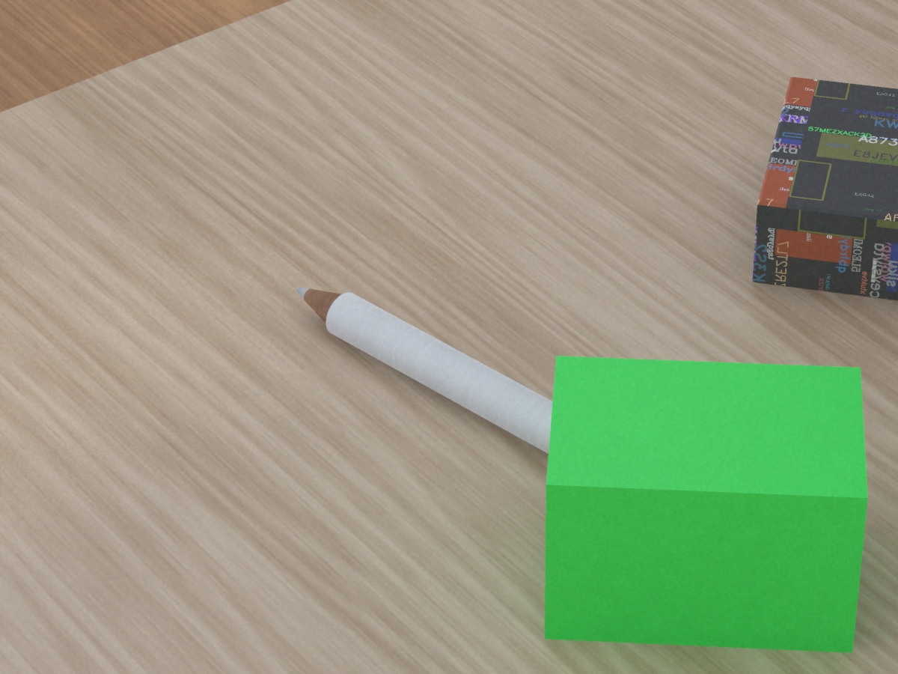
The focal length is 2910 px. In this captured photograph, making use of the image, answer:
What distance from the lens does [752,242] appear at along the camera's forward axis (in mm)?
883

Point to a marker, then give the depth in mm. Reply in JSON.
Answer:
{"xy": [435, 365], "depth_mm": 819}

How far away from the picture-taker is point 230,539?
77.9 centimetres

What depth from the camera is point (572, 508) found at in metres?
0.719

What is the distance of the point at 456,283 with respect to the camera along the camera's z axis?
0.869m

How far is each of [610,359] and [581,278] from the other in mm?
118

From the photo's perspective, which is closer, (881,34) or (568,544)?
(568,544)

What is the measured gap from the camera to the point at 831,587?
72.8cm

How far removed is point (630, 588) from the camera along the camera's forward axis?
0.734m

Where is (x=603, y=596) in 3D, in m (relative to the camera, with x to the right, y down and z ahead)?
(0.039, 0.066, 0.736)

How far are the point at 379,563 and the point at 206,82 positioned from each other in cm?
24.4

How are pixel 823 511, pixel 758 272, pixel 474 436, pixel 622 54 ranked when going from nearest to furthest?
pixel 823 511, pixel 474 436, pixel 758 272, pixel 622 54

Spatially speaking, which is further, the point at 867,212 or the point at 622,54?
the point at 622,54

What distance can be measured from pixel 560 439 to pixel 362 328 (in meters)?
0.121

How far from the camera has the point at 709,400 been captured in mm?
740

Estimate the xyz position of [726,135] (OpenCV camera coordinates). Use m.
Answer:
(0.089, -0.064, 0.929)

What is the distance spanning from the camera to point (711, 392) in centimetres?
74.3

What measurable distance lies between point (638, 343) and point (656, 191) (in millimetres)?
78
